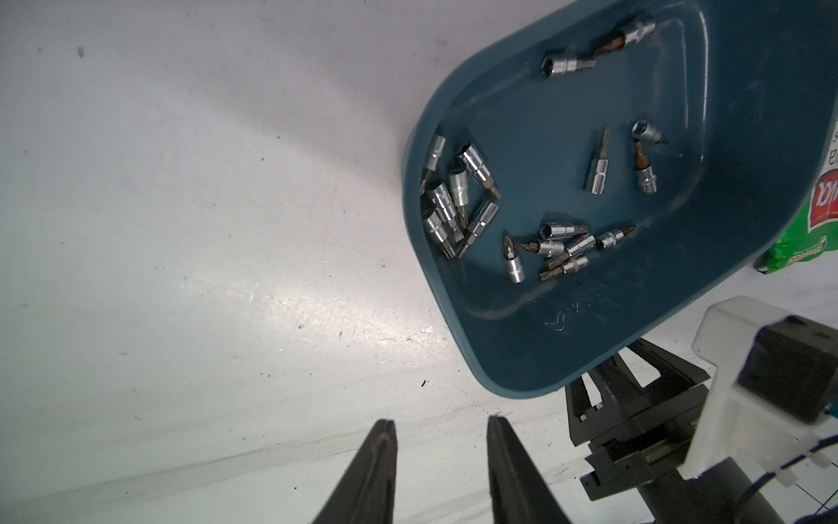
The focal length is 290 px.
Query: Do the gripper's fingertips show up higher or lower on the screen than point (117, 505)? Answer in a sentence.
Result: The gripper's fingertips are higher in the photo.
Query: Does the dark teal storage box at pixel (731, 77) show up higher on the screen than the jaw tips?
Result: Yes.
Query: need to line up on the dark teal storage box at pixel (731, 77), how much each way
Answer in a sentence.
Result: To face the dark teal storage box head-on, the hand should translate 19.9 cm right and 10.2 cm up.
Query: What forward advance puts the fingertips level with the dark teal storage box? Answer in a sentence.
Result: The gripper's remaining advance to be level with the dark teal storage box is 15.7 cm.
